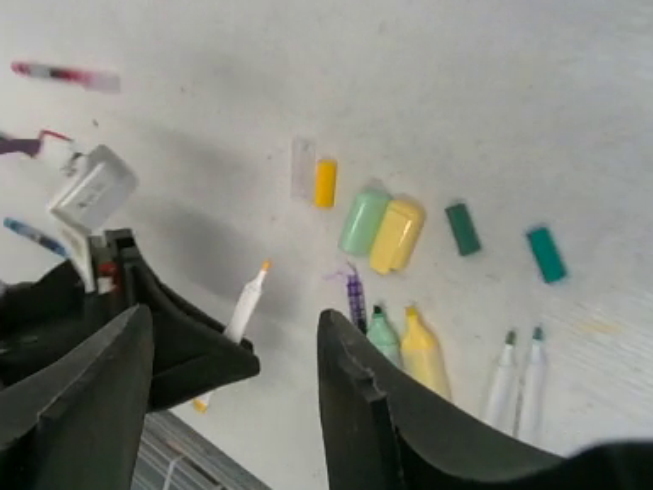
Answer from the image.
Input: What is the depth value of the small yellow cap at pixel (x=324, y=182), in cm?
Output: 44.6 cm
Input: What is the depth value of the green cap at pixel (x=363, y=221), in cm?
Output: 41.9 cm
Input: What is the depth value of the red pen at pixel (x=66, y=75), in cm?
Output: 56.5 cm
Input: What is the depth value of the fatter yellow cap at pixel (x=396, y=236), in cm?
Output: 41.3 cm
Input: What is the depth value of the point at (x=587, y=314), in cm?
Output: 37.9 cm
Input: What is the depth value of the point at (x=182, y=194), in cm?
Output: 52.1 cm
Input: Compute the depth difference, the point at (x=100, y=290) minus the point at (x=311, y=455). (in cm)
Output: -14.4 cm
